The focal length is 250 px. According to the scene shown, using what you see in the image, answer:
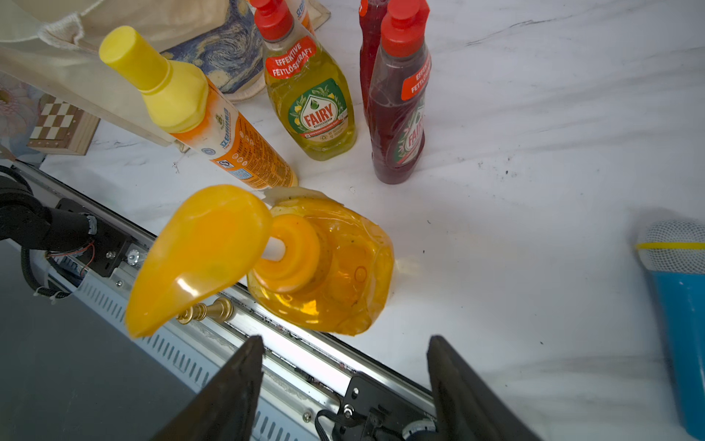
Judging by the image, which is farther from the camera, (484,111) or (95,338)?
(95,338)

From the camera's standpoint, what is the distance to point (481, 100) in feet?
1.133

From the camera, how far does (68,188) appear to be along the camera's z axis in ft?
1.580

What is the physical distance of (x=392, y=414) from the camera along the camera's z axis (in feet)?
0.883

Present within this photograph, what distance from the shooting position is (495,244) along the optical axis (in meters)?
0.297

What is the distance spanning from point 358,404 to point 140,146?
0.550 metres

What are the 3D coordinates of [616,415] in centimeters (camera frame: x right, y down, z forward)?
(26.4, 18.4, 23.9)

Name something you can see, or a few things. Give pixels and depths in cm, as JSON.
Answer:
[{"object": "checkered wooden box", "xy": [61, 126], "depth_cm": 50.2}]

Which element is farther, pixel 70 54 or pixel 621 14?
pixel 621 14

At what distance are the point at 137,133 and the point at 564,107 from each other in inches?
22.92

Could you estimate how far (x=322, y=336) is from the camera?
316 mm

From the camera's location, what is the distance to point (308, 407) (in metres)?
0.298

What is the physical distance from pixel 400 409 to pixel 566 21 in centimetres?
52.4

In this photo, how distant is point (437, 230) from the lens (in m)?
0.315

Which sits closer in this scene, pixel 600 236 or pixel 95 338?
pixel 600 236

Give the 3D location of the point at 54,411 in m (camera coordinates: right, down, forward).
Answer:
(-0.432, 0.279, 0.368)

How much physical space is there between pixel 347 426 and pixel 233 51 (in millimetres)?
439

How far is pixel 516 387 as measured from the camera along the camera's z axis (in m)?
0.260
